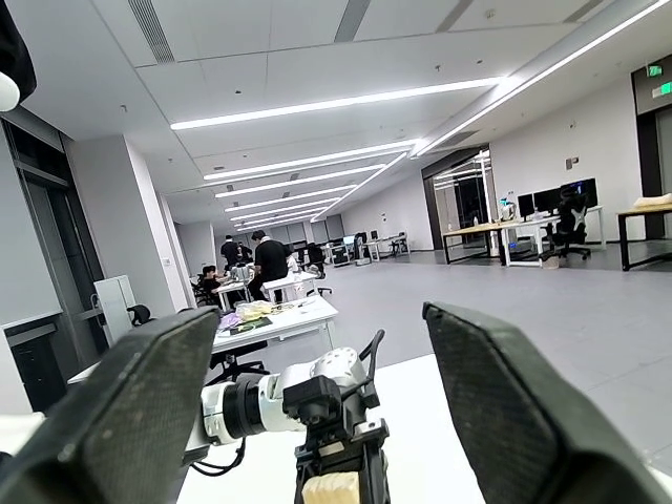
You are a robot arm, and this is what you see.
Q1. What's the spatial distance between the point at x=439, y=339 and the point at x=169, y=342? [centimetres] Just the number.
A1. 6.8

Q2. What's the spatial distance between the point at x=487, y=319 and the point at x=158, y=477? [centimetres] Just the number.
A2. 8.1

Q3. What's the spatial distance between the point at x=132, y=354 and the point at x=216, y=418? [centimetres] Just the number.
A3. 32.3

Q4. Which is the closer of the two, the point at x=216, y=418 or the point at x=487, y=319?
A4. point at x=487, y=319

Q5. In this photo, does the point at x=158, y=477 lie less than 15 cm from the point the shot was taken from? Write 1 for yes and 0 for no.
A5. 1

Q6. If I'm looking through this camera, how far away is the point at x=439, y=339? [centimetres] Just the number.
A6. 8.8

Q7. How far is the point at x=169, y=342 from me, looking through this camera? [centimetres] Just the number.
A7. 7.1

